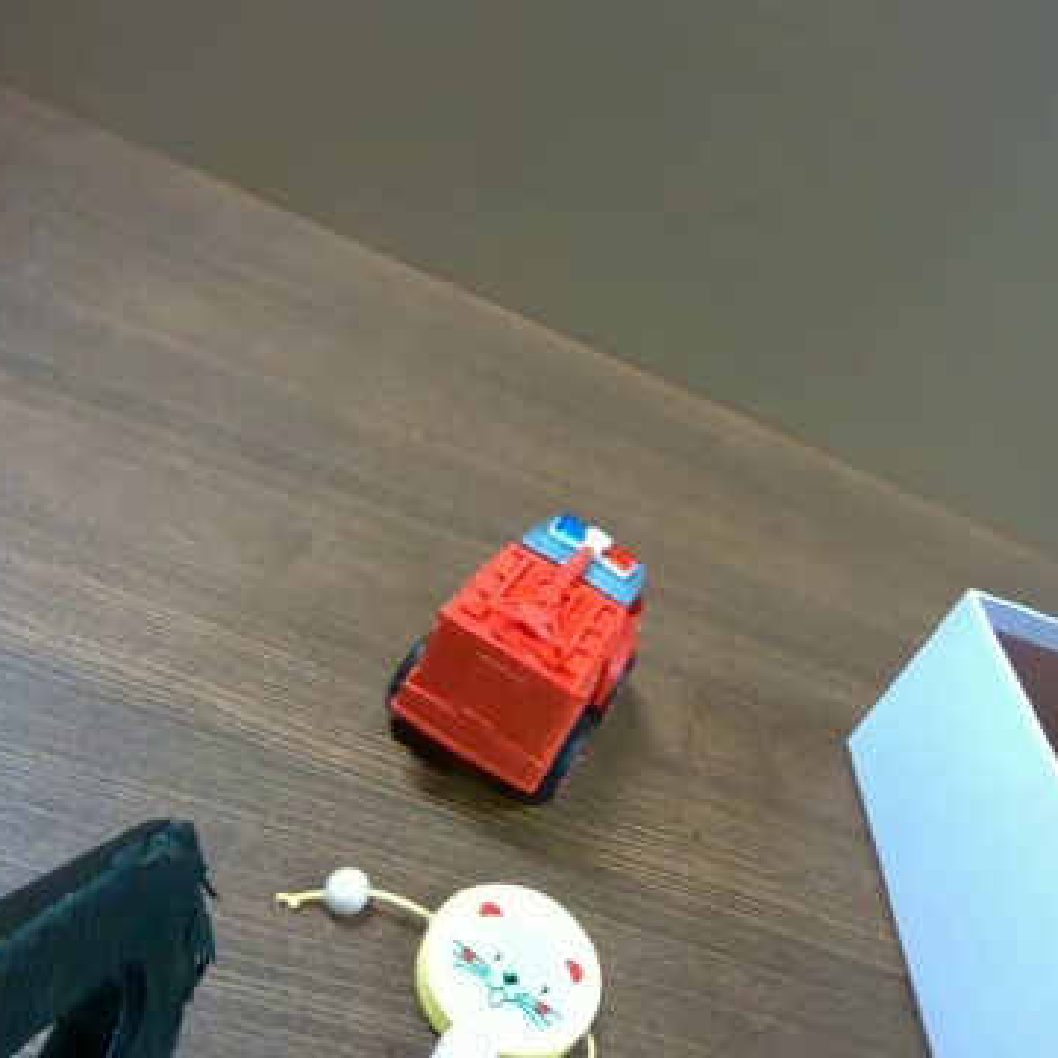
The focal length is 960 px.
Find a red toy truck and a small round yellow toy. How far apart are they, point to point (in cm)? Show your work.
Red toy truck: at (509, 677), depth ≈ 27.0 cm
Small round yellow toy: at (509, 983), depth ≈ 25.1 cm
Gap in the image plane ≈ 7.8 cm
Depth gap = 27.0 − 25.1 = 1.9 cm
Total distance = √(gap in the image plane² + depth gap²) = √(7.8² + 1.9²) = 8.0 cm
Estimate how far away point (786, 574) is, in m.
0.499
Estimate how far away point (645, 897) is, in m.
0.302
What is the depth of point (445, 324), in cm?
55.2
